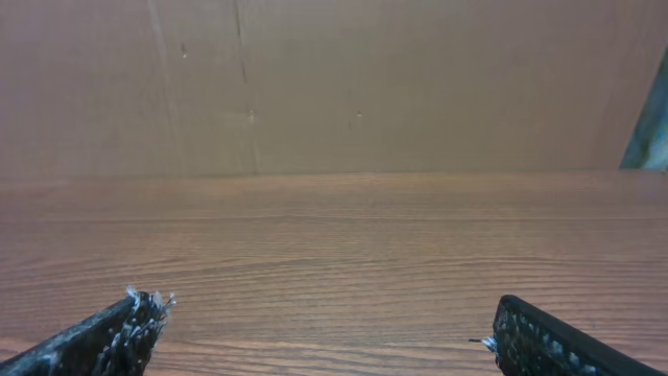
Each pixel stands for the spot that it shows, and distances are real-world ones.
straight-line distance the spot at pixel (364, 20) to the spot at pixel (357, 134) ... 18.5 centimeters
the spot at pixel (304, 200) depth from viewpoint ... 54.7 centimeters
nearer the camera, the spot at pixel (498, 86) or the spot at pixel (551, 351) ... the spot at pixel (551, 351)
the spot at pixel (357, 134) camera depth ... 60.8 centimeters
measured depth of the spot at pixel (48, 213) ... 54.2 centimeters
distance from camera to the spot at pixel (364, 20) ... 52.9 centimeters
